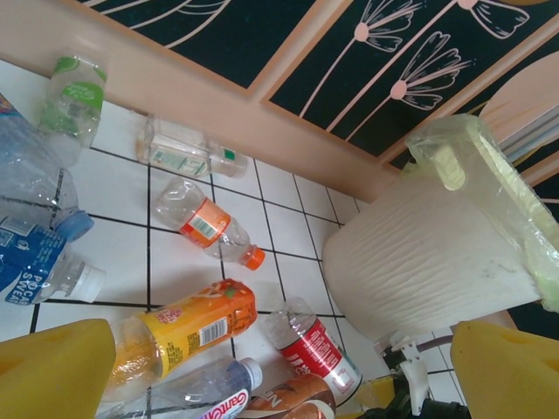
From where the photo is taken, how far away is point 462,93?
647 millimetres

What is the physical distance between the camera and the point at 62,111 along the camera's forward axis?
1.213ft

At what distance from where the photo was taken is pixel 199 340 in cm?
32.2

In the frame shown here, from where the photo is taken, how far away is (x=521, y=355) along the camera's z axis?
70 mm

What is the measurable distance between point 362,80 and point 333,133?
0.380 feet

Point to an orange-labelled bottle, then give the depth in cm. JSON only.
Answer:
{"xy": [202, 324], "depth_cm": 32.6}

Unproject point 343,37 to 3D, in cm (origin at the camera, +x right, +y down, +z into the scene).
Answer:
(9.5, -25.2, 49.7)

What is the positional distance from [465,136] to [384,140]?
0.904ft

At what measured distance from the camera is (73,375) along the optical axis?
0.256 ft

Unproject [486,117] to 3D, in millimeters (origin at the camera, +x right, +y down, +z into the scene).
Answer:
(442, -199, 723)

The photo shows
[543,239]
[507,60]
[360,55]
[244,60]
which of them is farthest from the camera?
[507,60]

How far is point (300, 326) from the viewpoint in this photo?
1.346 feet

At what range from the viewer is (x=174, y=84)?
0.497m

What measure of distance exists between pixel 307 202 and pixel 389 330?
0.277 m

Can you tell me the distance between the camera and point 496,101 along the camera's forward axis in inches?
27.07

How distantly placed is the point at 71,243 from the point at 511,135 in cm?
90.2

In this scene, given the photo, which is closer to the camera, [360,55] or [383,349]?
[383,349]

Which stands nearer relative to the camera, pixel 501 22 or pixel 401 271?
pixel 401 271
